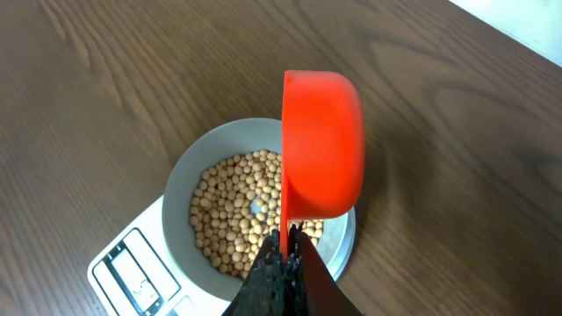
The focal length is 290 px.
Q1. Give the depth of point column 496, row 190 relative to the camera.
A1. Point column 496, row 190 sits 25.2 cm from the camera.

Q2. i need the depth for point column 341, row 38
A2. The estimated depth of point column 341, row 38 from the camera is 31.7 cm.

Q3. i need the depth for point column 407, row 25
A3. From the lens, point column 407, row 25 is about 31.6 cm away.

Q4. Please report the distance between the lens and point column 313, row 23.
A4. From the viewpoint of this photo, point column 313, row 23 is 32.7 cm away.

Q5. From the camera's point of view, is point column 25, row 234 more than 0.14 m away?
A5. yes

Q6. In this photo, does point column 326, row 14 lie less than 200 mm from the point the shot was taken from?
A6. no

